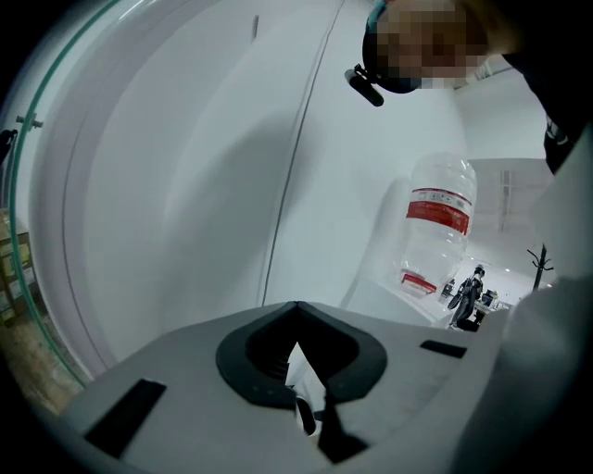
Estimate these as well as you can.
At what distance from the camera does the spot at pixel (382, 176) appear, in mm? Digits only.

432

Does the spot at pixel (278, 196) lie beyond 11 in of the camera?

Yes.

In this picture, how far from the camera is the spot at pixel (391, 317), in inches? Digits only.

12.9

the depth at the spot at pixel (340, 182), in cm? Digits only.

38.9

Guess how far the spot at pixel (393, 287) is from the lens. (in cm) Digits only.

37.4

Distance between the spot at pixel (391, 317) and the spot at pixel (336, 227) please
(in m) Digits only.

0.317

